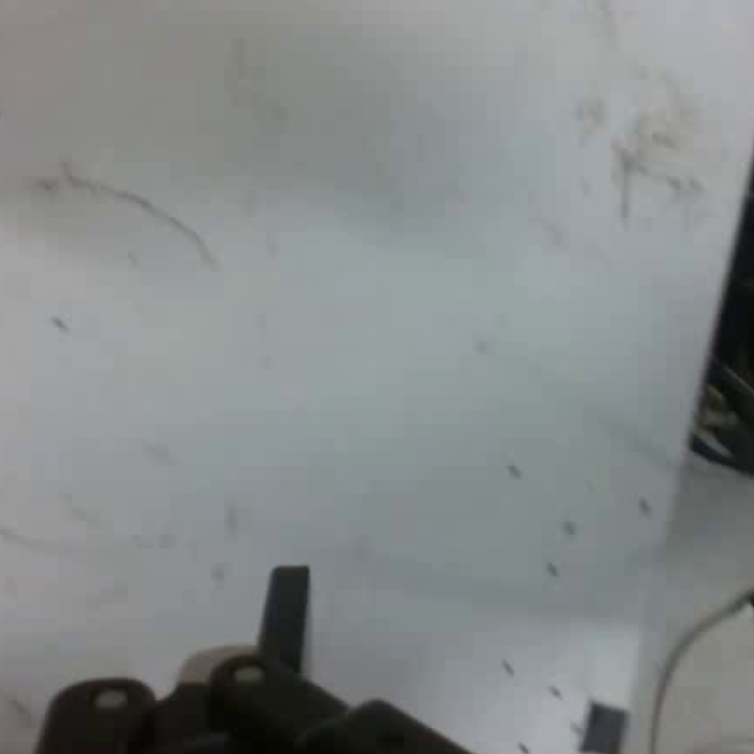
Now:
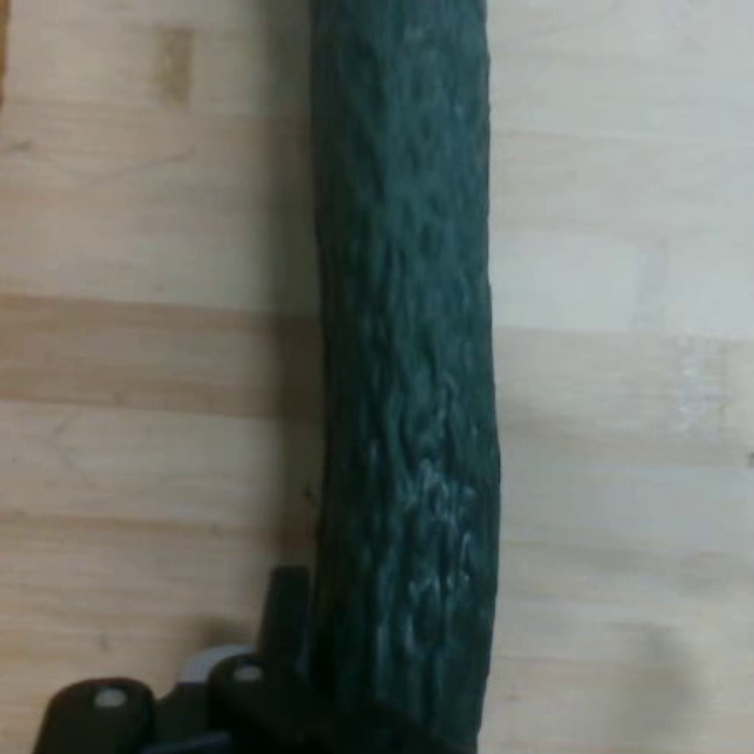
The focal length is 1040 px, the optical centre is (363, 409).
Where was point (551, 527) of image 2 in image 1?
out of view
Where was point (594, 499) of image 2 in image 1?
out of view
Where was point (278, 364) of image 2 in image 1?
out of view
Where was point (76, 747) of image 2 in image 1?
on the gripper
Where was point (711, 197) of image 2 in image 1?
out of view
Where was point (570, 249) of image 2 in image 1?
out of view
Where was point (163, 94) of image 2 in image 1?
out of view
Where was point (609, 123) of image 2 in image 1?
out of view
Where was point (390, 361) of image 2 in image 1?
out of view
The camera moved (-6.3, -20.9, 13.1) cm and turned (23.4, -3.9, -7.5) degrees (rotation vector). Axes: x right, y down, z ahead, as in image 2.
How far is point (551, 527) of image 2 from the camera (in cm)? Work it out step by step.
Same point in image 1: out of view, so can't triangulate
Estimated depth ≈ 22.5 cm
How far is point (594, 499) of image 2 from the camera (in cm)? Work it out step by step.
Same point in image 1: out of view, so can't triangulate
Estimated depth ≈ 22.6 cm
